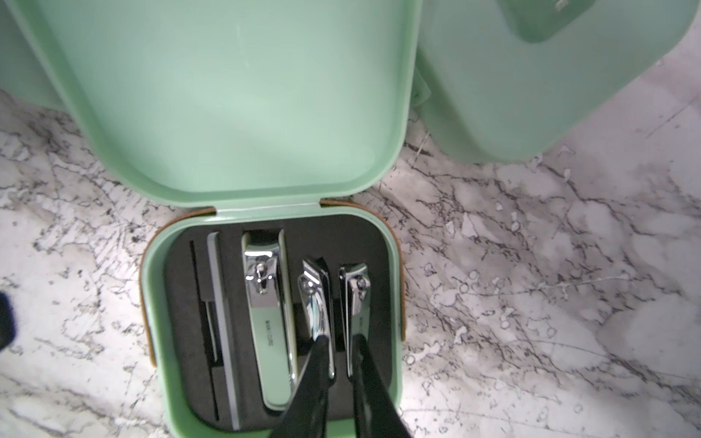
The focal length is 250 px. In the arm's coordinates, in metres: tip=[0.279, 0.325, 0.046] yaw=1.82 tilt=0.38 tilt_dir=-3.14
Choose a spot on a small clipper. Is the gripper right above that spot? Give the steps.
Small clipper: at (354, 276)
Going straight down, the gripper lands at: (339, 323)
Error right in the picture ~ 0.007 m
Error up in the picture ~ 0.023 m
Picture right, in the arm's axes = (cos(yaw), sin(yaw)) = (cos(1.82), sin(1.82)) = (-0.247, 0.969)
Picture up, in the arm's axes = (-sin(yaw), cos(yaw)) = (-0.969, -0.247)
Move = error right * picture right + error up * picture up = 0.007 * (-0.247, 0.969) + 0.023 * (-0.969, -0.247) = (-0.024, 0.001) m
Goal = tip + move = (0.279, 0.325) + (-0.024, 0.001) = (0.255, 0.326) m
Distance to move = sqrt((-0.024)**2 + 0.001**2) = 0.024 m
Lined up (within 0.02 m)? 0.024 >= 0.02, so no
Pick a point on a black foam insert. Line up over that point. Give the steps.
Black foam insert: at (341, 238)
Going straight down, the gripper lands at: (339, 323)
Error right in the picture ~ 0.001 m
Error up in the picture ~ 0.039 m
Picture right, in the arm's axes = (cos(yaw), sin(yaw)) = (cos(1.82), sin(1.82)) = (-0.247, 0.969)
Picture up, in the arm's axes = (-sin(yaw), cos(yaw)) = (-0.969, -0.247)
Move = error right * picture right + error up * picture up = 0.001 * (-0.247, 0.969) + 0.039 * (-0.969, -0.247) = (-0.038, -0.009) m
Goal = tip + move = (0.279, 0.325) + (-0.038, -0.009) = (0.241, 0.316) m
Distance to move = sqrt((-0.038)**2 + (-0.009)**2) = 0.039 m
Lined up before the move (within 0.02 m)? 0.039 >= 0.02, so no
